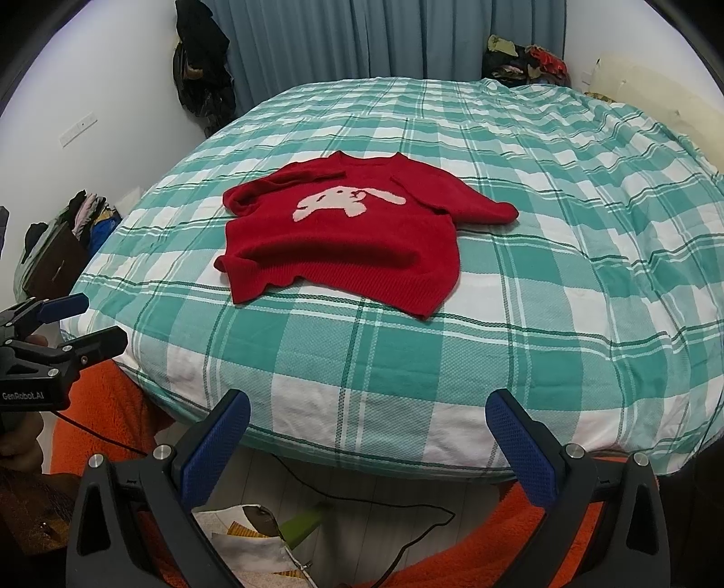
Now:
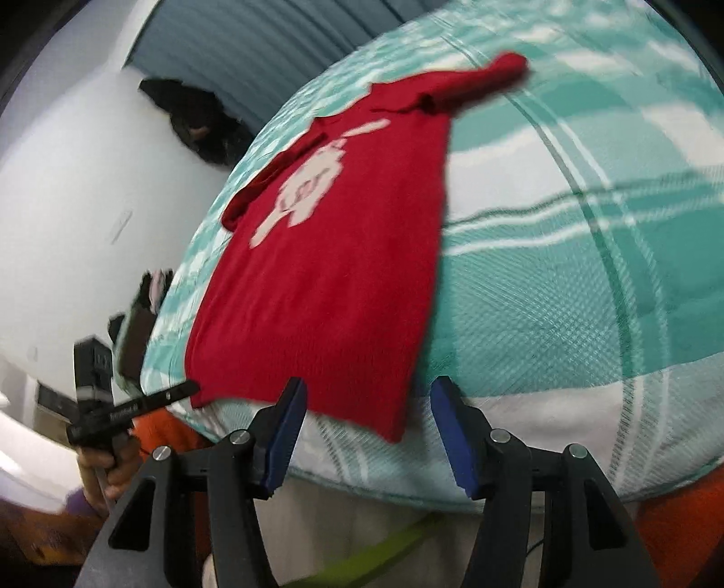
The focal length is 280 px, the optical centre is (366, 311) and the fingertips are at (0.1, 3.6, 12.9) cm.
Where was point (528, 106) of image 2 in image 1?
[502, 253]
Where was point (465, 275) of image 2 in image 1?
[447, 347]
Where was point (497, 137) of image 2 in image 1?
[477, 270]
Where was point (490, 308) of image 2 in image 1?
[456, 367]
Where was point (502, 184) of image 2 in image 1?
[472, 304]
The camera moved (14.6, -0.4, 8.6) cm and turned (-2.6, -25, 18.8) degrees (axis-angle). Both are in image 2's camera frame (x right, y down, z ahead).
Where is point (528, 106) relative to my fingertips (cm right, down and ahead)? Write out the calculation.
Same point in image 1: (502, 253)
Lens distortion: too large to triangulate
Depth by eye: about 15.1 cm
Right of the camera: about 13.2 cm
Down from the camera: about -16.5 cm
Offset = (right, down, depth) - fingertips = (13.2, -16.5, 15.1) - (0.1, 3.6, 12.9) = (13.1, -20.1, 2.2) cm
Would the fingertips close on that exact spot? no
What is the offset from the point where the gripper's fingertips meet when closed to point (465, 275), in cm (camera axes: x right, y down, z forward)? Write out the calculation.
Same point in image 1: (447, 347)
Lens distortion: small
Without the rotation = (447, 347) rotated by (2.6, 25, -18.8) degrees = (616, 283)
Disparity in x = 616 - 465 = 151 px
Pixels from centre = 616 - 366 = 250 px
Depth = (focal length * move right - pixels from centre * move ahead) / disparity = (280 * 14.6 - 250 * 8.6) / 151 = (4088 - 2150) / 151 = 1938 / 151 = 12.8 cm
Right of the camera: about 4.8 cm
Down from the camera: about -1.7 cm
Offset = (right, down, depth) - fingertips = (4.8, -1.7, 12.8) - (0.1, 3.6, 12.9) = (4.7, -5.3, -0.1) cm
Would the fingertips close on that exact spot? no
